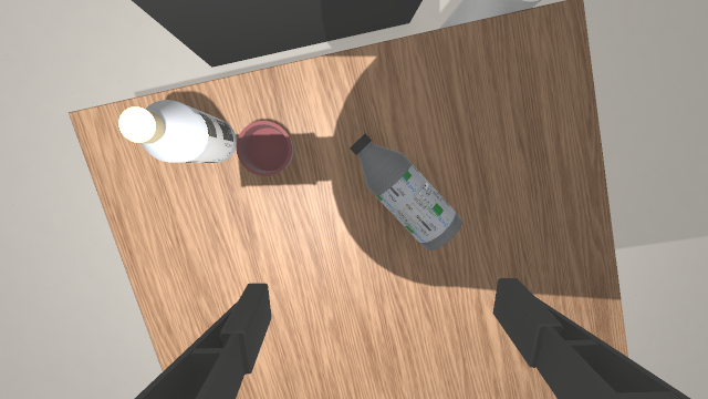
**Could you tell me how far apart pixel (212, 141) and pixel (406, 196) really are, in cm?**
about 24 cm

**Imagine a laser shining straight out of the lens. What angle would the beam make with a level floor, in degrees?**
about 82°

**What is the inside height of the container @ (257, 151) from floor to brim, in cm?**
about 3 cm

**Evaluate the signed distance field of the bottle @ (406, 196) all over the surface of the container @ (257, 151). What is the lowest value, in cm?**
about 8 cm

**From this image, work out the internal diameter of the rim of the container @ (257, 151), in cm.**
about 6 cm

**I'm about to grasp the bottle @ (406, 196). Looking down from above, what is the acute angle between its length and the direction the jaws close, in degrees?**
about 47°

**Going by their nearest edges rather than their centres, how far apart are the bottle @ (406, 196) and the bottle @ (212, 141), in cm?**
about 16 cm

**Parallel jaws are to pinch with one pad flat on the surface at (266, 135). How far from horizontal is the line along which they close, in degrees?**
about 90°

